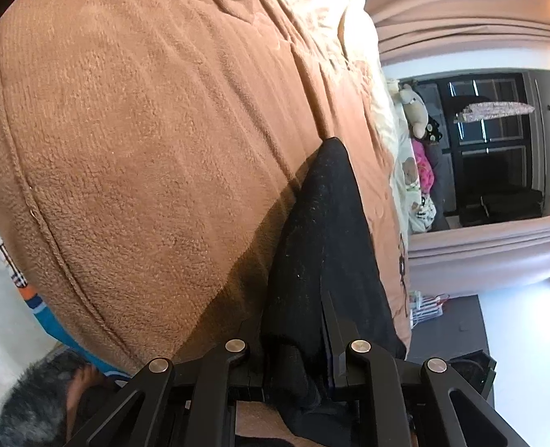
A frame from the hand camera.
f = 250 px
nearer the camera? pixel column 470, row 228 or pixel column 206, row 184 Pixel column 206, row 184
How far into the scene is pixel column 449, row 143, counting from the camera (m)? 1.931 meters
Tell me how far it is between pixel column 206, row 184 and pixel column 470, row 228. [m] 1.964 meters
Let me check the distance from pixel column 294, row 268 to pixel column 181, row 208. [m] 0.057 meters
camera to pixel column 181, row 208 distance pls
[m] 0.104 meters
Find the distance between pixel column 294, row 268 and the camera. [m] 0.114 meters
How far off is pixel column 461, row 141 from whoever took this picture (m)? 1.869 meters
Measure pixel column 449, row 143 to pixel column 298, row 32, straight line. [m] 2.357 meters
